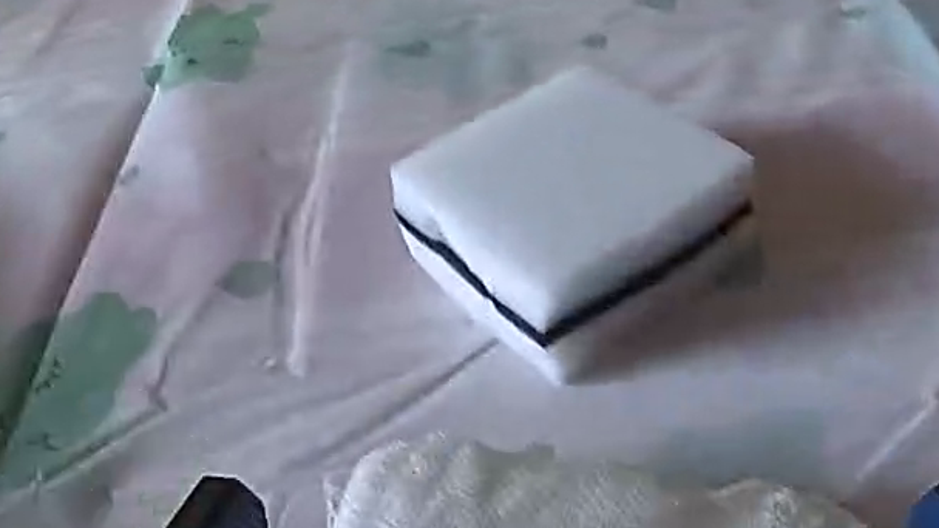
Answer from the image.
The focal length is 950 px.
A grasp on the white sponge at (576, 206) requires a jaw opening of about 6 cm.
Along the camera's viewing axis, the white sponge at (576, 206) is 18 cm out.
